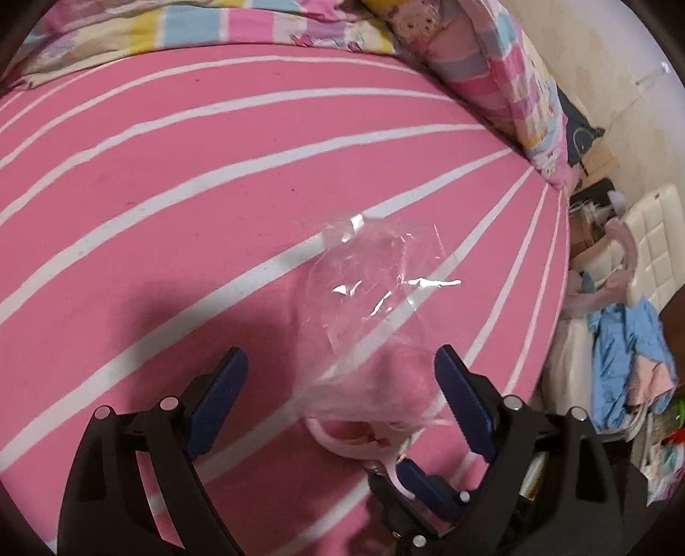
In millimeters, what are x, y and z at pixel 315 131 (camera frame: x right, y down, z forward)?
(-19, -116, 182)

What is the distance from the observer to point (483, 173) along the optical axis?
0.305m

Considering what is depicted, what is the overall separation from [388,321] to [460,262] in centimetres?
9.9

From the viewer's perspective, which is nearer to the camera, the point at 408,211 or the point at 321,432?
the point at 321,432

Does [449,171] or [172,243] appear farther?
[449,171]

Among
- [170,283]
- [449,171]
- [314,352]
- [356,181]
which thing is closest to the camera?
[170,283]

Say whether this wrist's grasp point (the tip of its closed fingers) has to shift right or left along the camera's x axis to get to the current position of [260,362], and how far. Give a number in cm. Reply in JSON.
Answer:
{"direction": "left", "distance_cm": 3.8}

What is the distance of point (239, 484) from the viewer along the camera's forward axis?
0.091 meters

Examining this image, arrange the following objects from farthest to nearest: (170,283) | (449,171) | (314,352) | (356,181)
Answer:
(449,171)
(356,181)
(314,352)
(170,283)

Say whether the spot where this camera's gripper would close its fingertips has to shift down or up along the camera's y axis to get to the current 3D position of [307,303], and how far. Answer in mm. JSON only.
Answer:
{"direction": "up", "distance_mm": 22}

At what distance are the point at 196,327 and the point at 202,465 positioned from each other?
0.223 feet

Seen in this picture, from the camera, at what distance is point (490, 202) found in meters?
0.282

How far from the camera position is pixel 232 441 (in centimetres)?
9.9

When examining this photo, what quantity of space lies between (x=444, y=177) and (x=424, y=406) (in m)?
0.218

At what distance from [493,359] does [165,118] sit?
31.8 cm

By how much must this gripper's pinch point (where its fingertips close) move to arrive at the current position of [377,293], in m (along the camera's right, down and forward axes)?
(0.023, -0.026, 0.029)

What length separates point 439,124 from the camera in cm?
29.3

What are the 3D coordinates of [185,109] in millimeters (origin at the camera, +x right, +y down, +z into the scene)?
(-110, -121, 134)

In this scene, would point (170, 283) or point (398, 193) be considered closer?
point (170, 283)

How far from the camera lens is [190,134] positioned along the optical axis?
13.3 centimetres

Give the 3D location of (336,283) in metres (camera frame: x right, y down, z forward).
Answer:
(-0.002, 0.002, 0.149)

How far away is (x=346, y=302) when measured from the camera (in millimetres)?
148

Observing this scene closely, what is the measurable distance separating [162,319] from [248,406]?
57 millimetres

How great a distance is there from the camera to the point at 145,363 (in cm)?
9.2

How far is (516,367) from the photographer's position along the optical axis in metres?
0.210

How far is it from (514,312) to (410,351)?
0.158 m

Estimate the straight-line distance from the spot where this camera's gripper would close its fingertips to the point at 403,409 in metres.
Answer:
0.056
